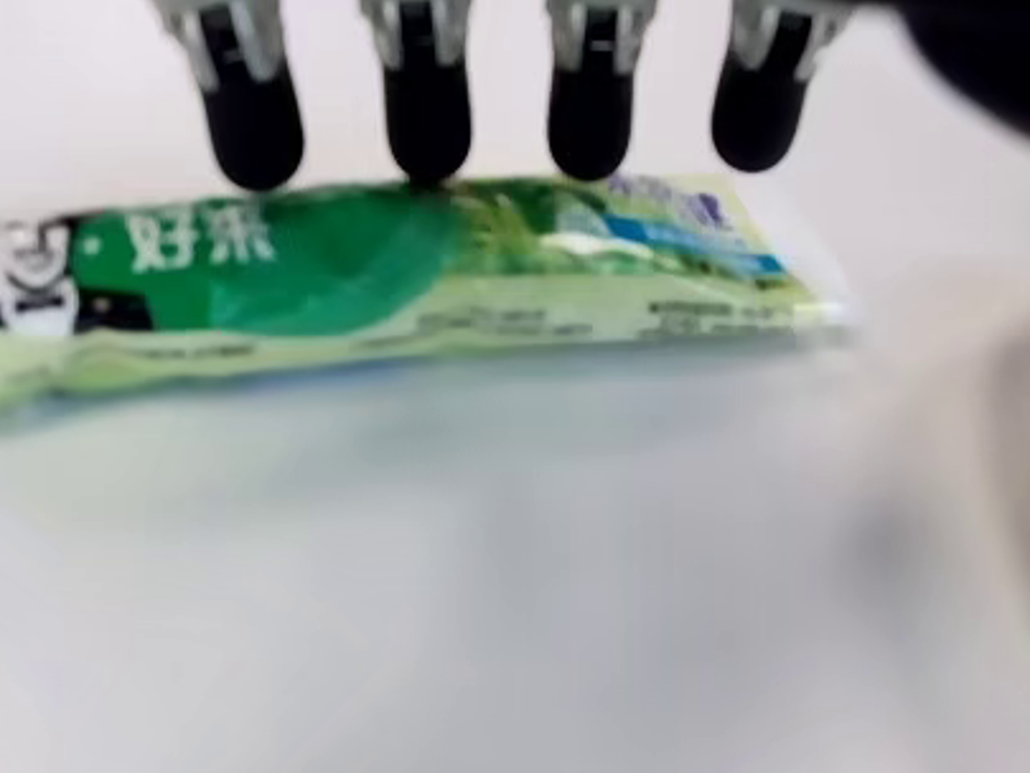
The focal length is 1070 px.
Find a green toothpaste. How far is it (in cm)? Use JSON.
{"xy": [90, 303], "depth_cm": 14.3}
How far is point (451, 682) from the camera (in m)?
0.14
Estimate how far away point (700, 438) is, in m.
0.18
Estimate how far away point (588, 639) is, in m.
0.15
